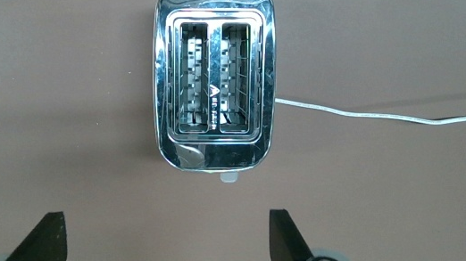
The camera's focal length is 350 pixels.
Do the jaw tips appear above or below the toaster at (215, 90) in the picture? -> below
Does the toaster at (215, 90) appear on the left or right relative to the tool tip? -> right
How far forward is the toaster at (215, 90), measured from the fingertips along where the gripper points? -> 11.1 inches
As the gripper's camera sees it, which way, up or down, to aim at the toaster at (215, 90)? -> up
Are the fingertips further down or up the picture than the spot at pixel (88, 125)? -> down
